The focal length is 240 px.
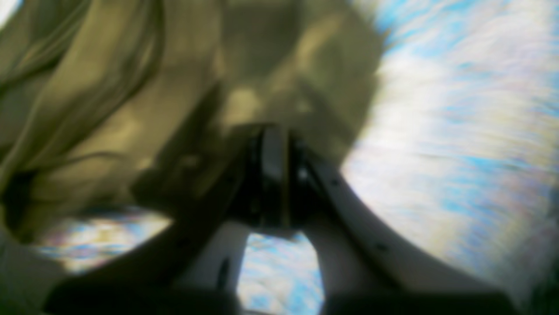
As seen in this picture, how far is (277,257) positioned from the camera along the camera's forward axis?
0.869ft

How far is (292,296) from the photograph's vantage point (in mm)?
299

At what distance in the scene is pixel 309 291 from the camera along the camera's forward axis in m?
0.304

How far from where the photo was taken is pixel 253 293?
0.909 ft
